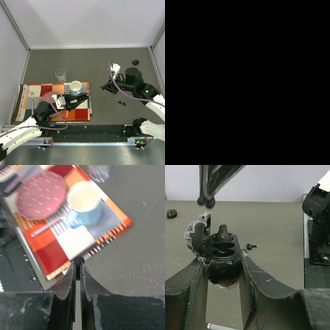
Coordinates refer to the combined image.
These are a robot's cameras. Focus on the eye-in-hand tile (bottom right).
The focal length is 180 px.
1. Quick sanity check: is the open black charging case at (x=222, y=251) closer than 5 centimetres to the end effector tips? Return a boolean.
True
